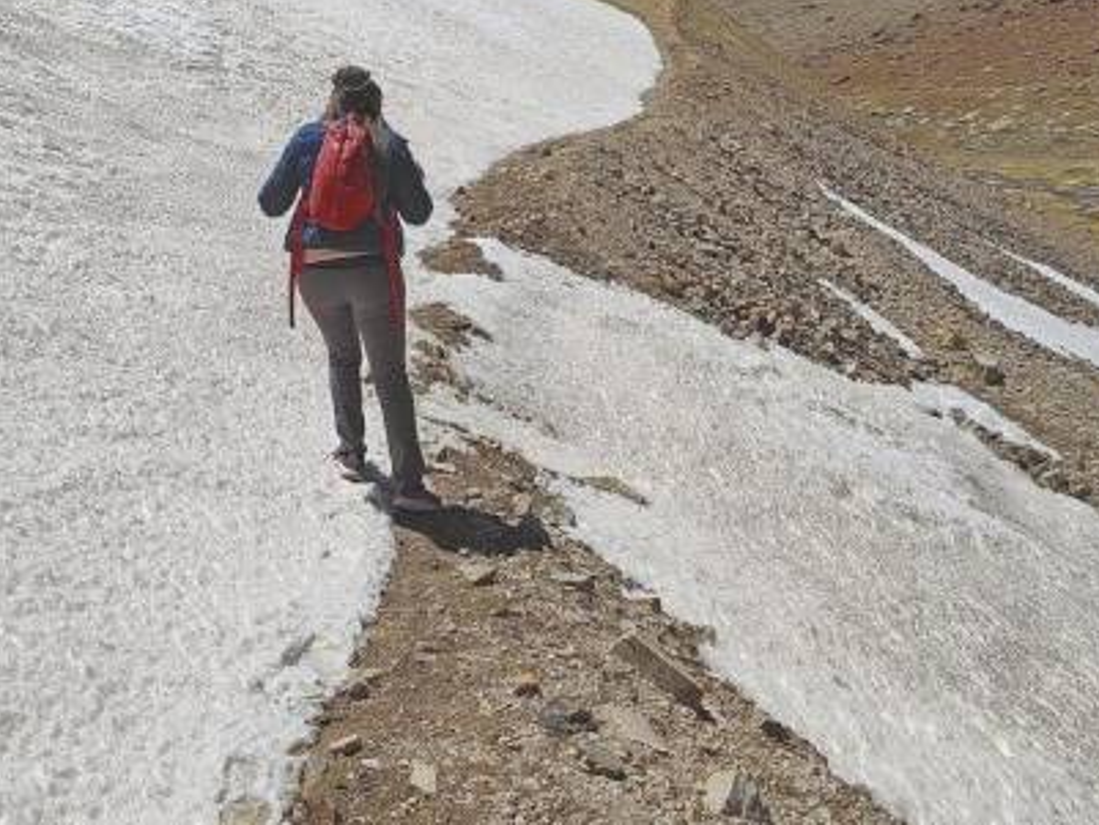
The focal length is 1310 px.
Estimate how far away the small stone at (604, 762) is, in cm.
617.6
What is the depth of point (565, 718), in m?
6.439
